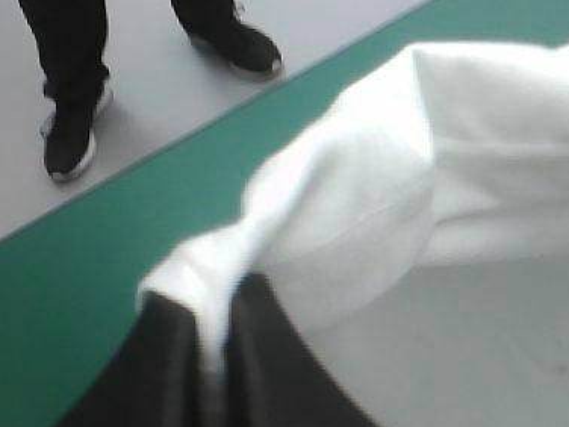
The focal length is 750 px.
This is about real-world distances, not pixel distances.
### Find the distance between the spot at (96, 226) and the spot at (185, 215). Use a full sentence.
The real-world distance between the spot at (96, 226) and the spot at (185, 215) is approximately 6.8cm.

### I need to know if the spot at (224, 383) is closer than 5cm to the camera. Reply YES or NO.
NO

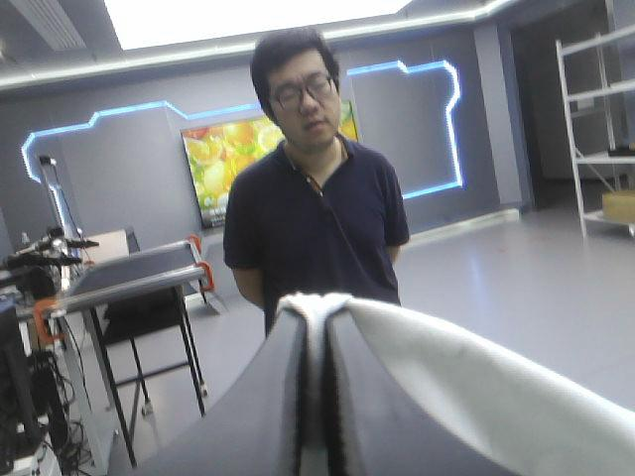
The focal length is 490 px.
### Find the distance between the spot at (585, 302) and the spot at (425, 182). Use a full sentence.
The real-world distance between the spot at (585, 302) and the spot at (425, 182) is approximately 275.2cm.

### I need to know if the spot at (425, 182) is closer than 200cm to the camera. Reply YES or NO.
NO

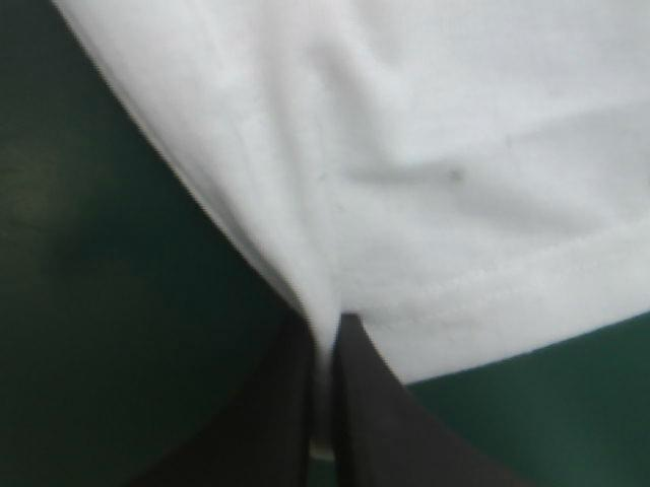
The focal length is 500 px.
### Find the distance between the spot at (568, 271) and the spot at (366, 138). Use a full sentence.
The real-world distance between the spot at (568, 271) and the spot at (366, 138) is approximately 6.0cm.

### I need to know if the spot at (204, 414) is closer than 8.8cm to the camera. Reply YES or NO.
NO

